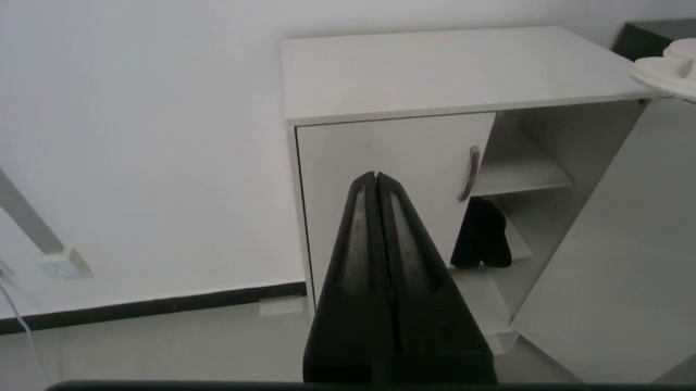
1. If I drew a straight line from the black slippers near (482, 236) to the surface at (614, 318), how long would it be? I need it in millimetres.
300 mm
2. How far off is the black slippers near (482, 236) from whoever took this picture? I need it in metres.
0.850 m
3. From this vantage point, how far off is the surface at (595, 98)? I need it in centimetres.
46.2 cm
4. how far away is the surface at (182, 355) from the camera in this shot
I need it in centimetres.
102.1 cm
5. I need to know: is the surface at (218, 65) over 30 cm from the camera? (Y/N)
Y
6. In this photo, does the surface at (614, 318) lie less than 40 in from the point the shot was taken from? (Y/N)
Y
